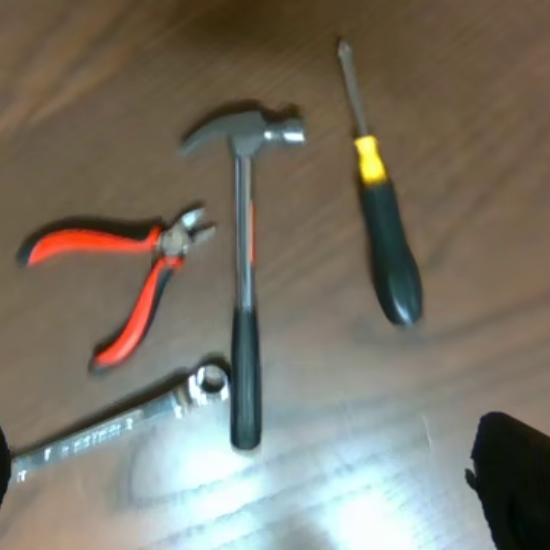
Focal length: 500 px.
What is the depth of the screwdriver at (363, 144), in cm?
25.8
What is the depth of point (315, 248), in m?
0.27
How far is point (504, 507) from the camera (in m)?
0.09
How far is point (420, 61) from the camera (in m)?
0.26
